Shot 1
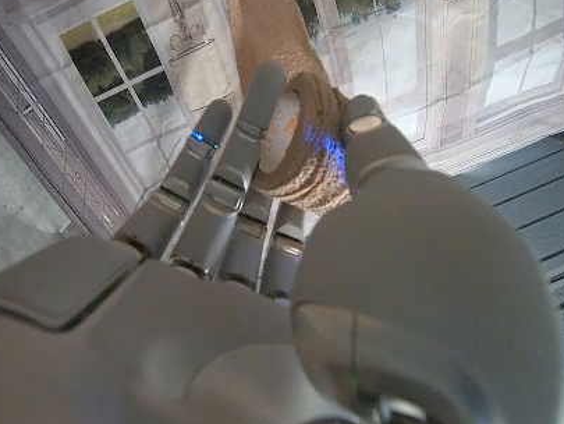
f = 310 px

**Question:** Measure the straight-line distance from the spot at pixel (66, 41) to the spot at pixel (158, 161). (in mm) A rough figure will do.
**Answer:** 287 mm

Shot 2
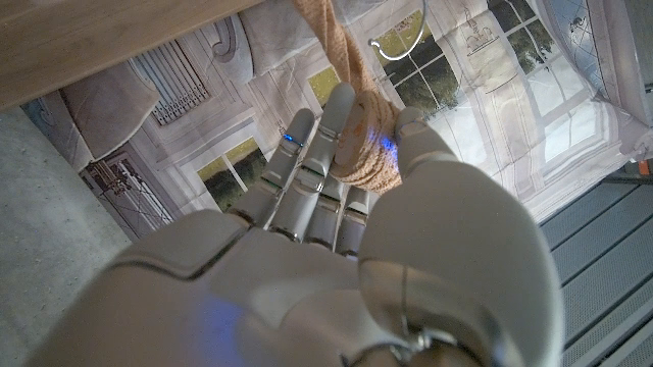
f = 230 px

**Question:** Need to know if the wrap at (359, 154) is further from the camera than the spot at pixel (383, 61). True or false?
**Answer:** false

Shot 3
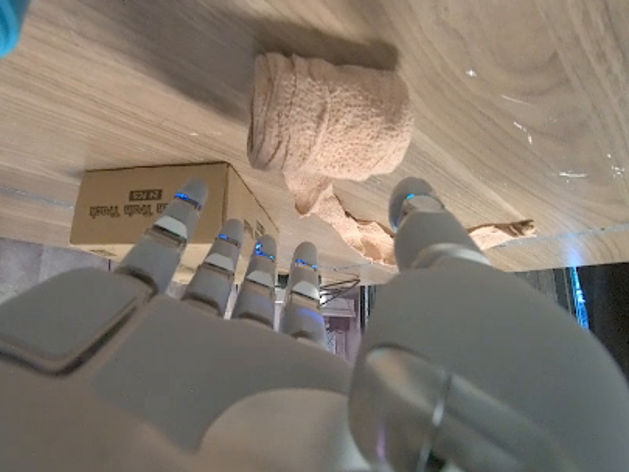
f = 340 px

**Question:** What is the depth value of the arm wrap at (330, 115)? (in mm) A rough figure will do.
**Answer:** 159 mm

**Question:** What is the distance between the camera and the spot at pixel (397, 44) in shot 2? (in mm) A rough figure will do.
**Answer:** 599 mm

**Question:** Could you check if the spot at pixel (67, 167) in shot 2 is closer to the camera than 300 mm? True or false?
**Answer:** false

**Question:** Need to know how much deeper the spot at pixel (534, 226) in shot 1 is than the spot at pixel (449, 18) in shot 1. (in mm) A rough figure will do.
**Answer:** 1000 mm

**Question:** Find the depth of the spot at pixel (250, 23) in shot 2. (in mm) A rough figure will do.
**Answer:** 551 mm

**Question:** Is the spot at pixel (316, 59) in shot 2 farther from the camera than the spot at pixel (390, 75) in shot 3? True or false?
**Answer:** true

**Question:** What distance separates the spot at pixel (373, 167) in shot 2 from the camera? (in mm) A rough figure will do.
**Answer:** 120 mm

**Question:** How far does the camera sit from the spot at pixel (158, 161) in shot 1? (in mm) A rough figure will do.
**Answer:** 747 mm

